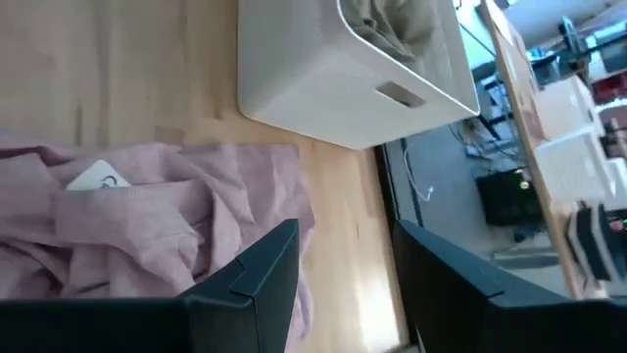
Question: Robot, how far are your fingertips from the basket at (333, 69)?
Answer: Around 26 centimetres.

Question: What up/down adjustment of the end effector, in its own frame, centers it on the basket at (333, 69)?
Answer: 4 centimetres up.

